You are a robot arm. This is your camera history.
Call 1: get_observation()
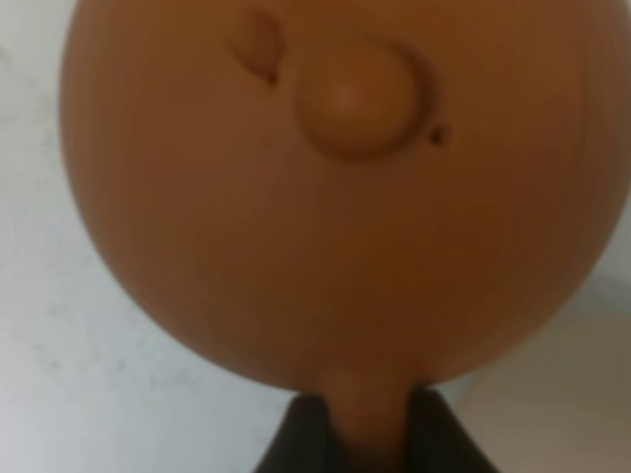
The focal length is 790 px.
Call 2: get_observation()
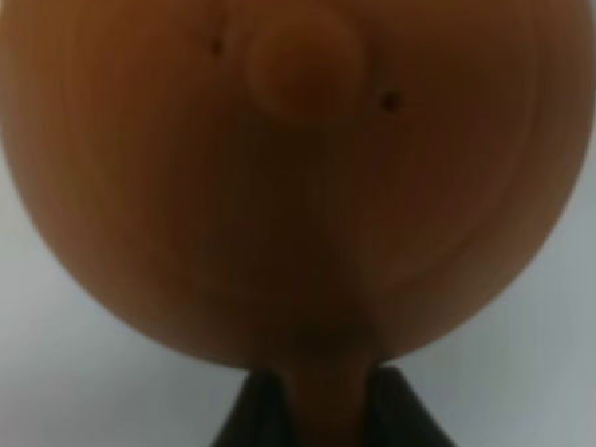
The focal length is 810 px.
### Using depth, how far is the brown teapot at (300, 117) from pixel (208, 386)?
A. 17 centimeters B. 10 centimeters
B

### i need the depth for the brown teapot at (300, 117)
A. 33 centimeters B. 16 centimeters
B

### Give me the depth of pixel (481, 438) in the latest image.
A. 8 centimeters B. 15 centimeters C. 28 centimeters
C

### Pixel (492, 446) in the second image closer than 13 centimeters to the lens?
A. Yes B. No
B

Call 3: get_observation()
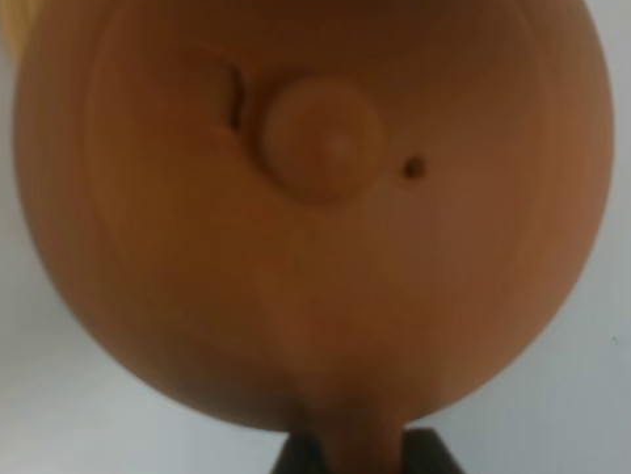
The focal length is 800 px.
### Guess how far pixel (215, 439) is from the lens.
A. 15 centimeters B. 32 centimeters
B

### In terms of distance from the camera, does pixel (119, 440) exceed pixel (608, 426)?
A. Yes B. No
B

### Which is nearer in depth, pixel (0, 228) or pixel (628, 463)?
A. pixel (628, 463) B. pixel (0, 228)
B

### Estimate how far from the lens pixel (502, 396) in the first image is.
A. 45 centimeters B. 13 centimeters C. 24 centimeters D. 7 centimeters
C

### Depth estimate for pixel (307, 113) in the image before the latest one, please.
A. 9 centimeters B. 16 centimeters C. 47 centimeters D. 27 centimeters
B

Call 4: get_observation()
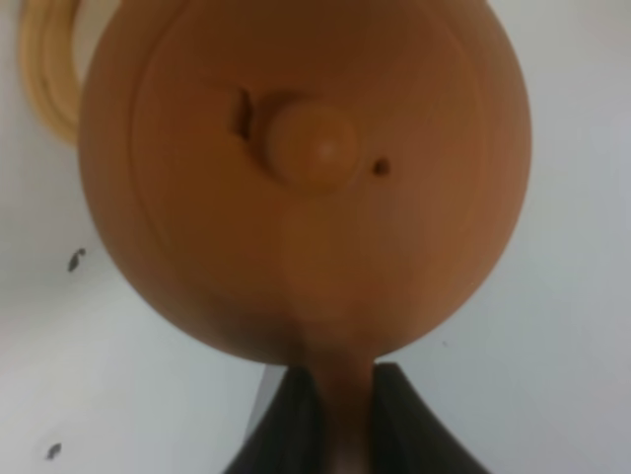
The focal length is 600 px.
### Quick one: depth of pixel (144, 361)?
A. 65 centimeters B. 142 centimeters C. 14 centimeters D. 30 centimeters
D

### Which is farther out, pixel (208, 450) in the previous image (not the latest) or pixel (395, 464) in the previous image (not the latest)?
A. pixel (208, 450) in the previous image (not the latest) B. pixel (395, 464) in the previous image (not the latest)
A

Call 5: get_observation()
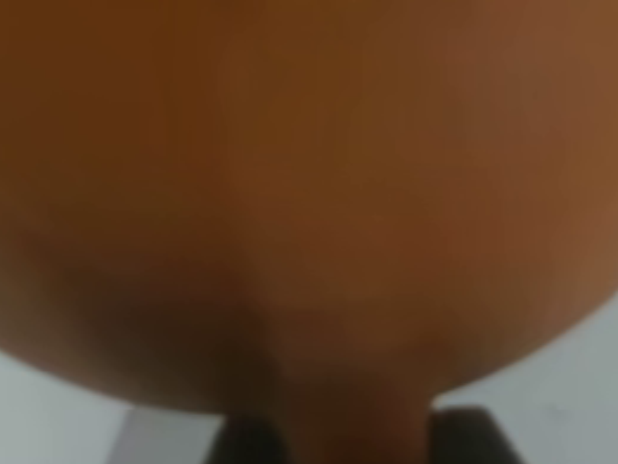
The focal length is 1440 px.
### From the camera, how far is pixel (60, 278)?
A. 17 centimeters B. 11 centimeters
B

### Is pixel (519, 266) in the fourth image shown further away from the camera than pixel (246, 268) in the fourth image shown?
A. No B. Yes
B

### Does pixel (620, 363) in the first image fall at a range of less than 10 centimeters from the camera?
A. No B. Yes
A

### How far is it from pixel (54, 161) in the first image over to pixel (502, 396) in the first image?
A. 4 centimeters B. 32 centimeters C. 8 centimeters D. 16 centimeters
D

